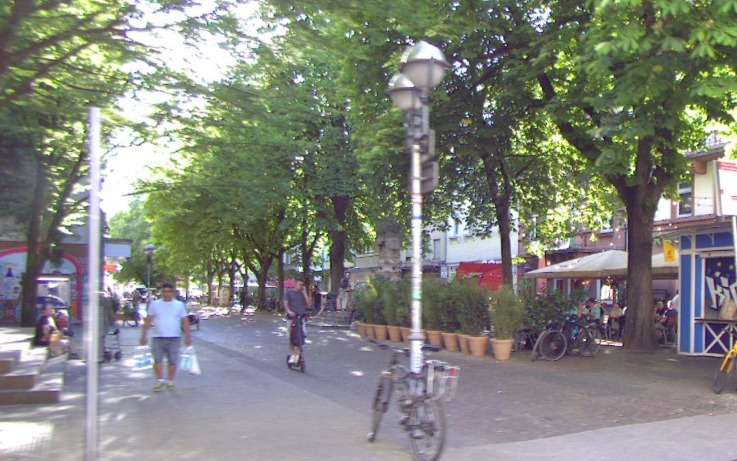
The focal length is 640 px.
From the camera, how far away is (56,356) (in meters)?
13.1

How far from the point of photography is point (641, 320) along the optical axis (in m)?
15.6

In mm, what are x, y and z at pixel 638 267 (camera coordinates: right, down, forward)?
(6994, 899, 15827)

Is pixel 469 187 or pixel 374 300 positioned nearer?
pixel 374 300

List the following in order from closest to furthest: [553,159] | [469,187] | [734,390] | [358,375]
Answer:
[734,390], [358,375], [469,187], [553,159]

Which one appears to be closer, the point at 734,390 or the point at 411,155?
the point at 411,155

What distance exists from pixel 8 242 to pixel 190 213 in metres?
17.2

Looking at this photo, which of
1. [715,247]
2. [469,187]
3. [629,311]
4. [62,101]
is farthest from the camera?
[469,187]

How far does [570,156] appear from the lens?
22.3 metres

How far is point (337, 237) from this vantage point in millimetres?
36677

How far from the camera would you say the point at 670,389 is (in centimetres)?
919

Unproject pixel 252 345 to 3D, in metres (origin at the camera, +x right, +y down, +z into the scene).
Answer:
(-3.16, 3.06, 18.12)

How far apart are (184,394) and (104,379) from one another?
243 cm

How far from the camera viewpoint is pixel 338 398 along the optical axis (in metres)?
9.30

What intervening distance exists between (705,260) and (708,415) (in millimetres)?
8022

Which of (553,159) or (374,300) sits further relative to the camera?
(553,159)

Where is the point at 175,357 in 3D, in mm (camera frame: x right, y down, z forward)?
(-3122, 2030, 10926)

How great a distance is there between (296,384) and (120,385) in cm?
278

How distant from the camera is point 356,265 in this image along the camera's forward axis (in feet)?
220

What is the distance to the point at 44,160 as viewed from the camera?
20396 millimetres

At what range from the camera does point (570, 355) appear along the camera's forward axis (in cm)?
1390

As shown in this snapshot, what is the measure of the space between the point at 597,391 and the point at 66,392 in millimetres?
7895

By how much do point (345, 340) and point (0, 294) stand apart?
60.7 ft
